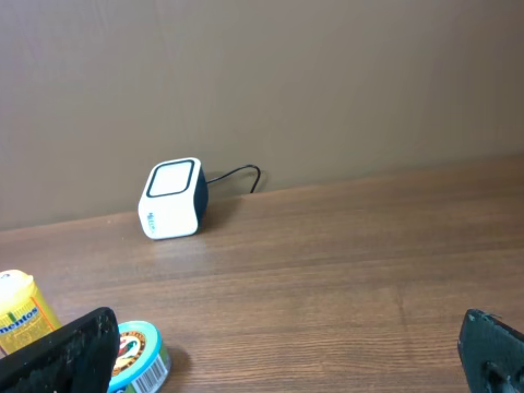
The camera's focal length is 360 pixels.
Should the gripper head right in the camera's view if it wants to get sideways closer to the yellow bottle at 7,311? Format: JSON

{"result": "no"}

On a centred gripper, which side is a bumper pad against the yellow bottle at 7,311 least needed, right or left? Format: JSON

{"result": "right"}

